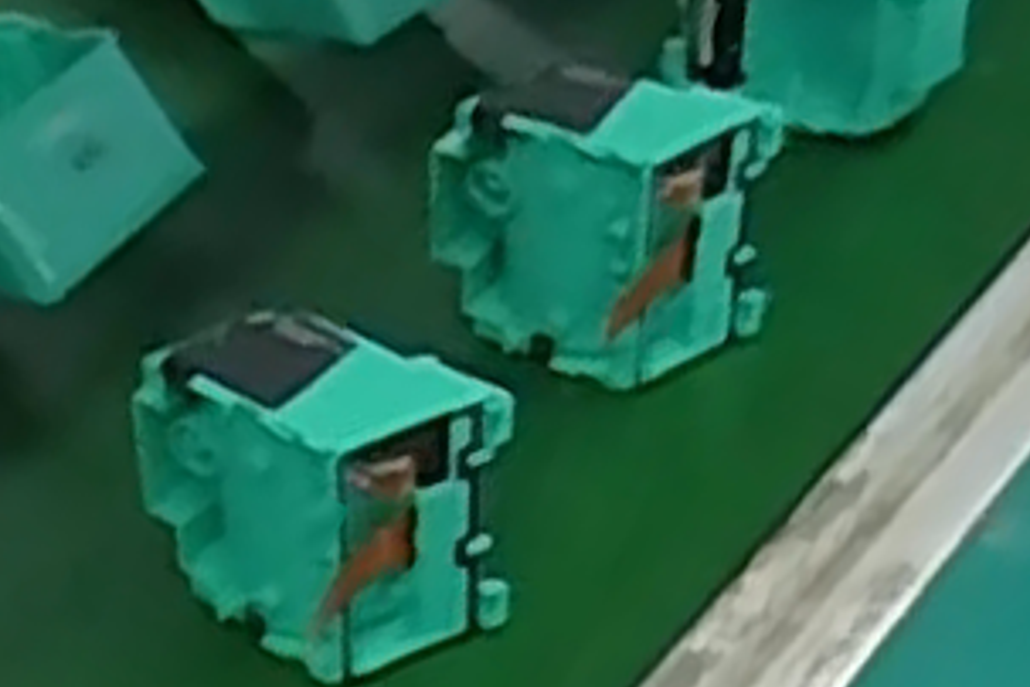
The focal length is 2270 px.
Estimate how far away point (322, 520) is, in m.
0.502
